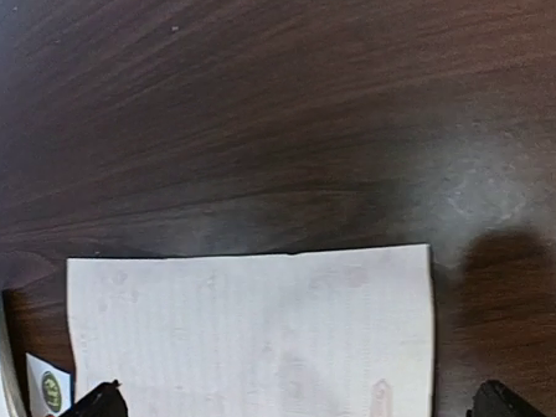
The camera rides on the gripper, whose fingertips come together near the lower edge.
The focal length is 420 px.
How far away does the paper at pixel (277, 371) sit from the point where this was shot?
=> 179 millimeters
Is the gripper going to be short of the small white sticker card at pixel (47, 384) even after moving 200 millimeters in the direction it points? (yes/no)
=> no
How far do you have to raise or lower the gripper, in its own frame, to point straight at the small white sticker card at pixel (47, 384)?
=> 153 millimeters down
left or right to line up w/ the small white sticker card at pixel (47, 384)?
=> left
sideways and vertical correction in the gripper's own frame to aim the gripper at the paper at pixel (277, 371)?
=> 9 millimeters to the left, then 61 millimeters down
